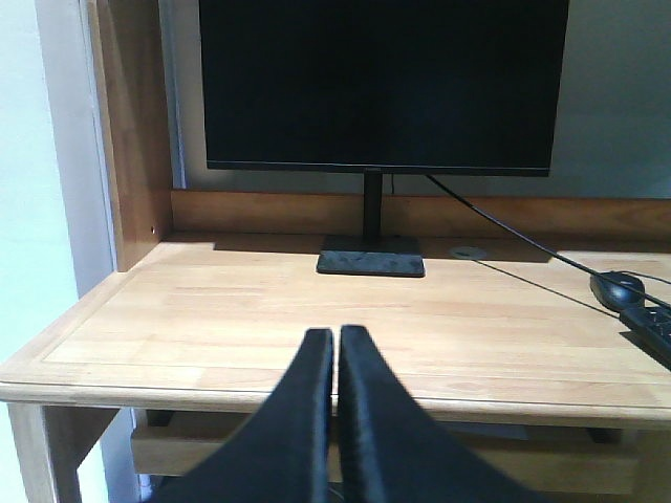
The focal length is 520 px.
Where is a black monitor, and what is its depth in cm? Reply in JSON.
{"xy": [383, 85], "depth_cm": 80.7}
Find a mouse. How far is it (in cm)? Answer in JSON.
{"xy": [617, 289], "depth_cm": 72.7}
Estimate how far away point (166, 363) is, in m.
0.561
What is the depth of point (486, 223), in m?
0.958
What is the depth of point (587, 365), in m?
0.567
